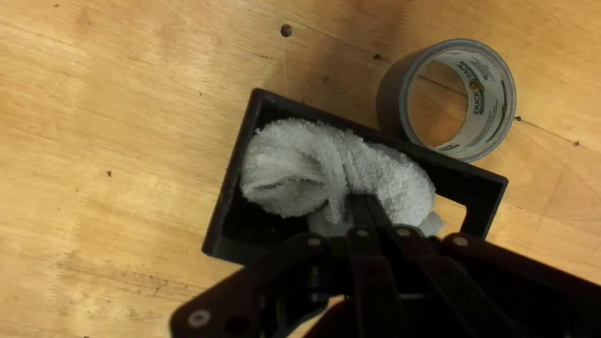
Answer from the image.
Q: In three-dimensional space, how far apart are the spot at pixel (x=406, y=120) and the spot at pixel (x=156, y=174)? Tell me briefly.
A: Approximately 19.8 centimeters.
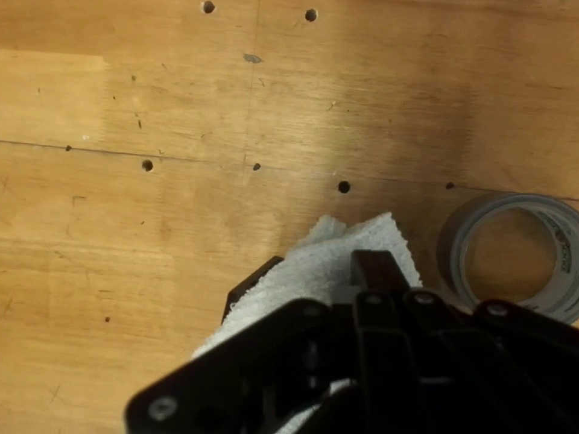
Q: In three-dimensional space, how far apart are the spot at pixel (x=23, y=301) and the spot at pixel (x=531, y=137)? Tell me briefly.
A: Approximately 42.6 centimeters.
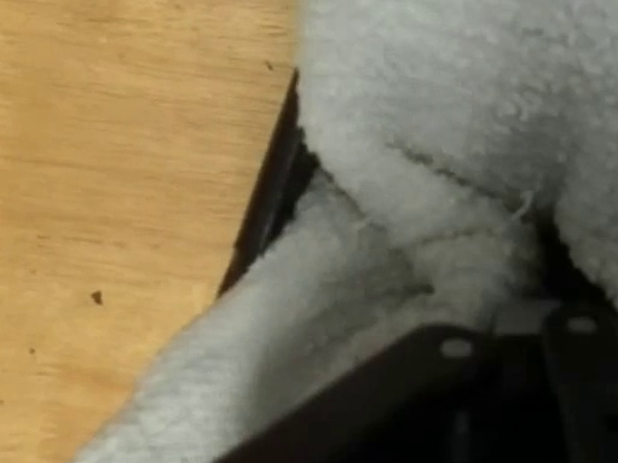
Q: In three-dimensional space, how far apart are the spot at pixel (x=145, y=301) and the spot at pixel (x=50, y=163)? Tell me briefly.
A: Approximately 5.4 centimeters.
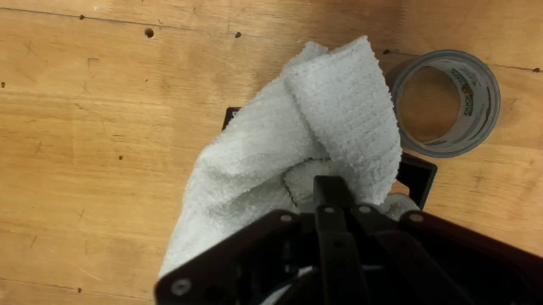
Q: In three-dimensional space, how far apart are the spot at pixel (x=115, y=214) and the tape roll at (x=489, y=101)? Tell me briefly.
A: Approximately 38.4 centimeters.
